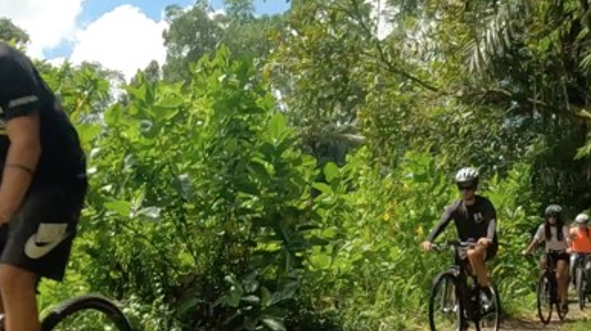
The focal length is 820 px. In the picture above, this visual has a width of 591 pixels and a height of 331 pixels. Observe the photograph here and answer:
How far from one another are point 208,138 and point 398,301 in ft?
11.3

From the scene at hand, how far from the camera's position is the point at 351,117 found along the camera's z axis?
1440cm

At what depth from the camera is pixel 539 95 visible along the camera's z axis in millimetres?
11096

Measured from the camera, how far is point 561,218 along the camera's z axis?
11.3m

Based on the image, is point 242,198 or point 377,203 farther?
point 377,203

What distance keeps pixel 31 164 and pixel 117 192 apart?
2.38 meters

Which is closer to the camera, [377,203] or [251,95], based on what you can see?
[251,95]

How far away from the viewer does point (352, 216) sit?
311 inches

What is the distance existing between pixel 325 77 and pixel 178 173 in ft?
22.9

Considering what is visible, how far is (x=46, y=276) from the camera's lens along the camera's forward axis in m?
2.93

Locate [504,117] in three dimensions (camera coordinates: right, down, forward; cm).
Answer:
(390, -90, 1521)

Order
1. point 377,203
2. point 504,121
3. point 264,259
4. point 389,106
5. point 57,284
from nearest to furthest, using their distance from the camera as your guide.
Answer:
point 57,284 < point 264,259 < point 377,203 < point 389,106 < point 504,121

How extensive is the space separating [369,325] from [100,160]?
2.90 metres

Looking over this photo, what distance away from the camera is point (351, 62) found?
12.0 metres

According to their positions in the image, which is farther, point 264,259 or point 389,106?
point 389,106

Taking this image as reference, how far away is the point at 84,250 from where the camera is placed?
5.09 metres

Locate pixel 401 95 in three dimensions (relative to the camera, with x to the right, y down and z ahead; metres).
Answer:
(1.73, -1.12, 13.28)

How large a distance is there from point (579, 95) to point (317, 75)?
371 centimetres

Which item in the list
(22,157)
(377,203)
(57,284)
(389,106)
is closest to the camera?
(22,157)

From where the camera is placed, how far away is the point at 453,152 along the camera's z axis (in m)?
15.5

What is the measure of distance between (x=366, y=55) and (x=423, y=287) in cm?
468

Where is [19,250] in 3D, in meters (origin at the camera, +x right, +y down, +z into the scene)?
(-0.94, 0.29, 2.82)

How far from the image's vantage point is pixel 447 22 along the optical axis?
12336mm
